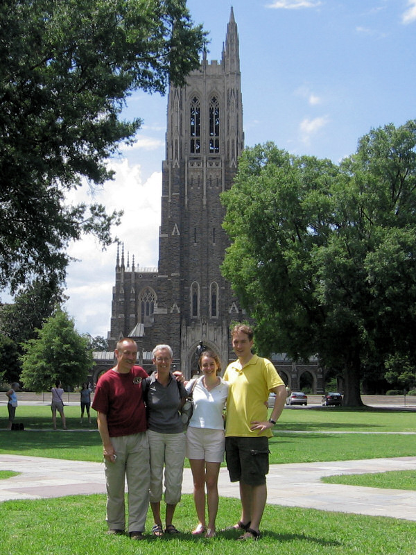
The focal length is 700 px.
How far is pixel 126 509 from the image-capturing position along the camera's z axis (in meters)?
6.92

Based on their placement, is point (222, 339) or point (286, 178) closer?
point (286, 178)

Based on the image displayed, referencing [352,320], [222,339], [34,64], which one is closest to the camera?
[34,64]

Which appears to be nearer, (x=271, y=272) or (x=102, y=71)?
(x=102, y=71)

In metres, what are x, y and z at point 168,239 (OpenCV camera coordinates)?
(-3.89, -3.68, 68.25)

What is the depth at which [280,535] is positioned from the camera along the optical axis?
18.9 feet

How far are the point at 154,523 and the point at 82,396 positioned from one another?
741 inches

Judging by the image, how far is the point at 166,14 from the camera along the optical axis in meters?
23.5

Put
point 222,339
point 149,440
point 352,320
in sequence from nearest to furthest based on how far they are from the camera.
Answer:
point 149,440 → point 352,320 → point 222,339

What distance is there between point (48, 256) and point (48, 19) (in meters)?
6.98

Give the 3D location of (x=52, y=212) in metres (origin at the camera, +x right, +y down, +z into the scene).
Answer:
(-4.50, -1.88, 20.25)

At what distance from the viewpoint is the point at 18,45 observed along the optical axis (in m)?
18.0

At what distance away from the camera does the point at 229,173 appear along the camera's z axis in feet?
229

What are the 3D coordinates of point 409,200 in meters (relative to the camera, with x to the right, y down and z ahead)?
(11.09, -4.26, 38.53)

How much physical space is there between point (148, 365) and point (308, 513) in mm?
61740

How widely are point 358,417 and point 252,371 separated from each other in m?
25.4

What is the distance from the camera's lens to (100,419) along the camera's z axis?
241 inches

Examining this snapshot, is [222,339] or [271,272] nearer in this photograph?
[271,272]

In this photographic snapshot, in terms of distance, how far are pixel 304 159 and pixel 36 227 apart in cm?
2426

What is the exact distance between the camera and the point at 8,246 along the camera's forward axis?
78.0 feet

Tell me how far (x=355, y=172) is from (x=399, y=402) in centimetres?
2455

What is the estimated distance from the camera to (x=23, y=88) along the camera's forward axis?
19.6m

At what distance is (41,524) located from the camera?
596 cm
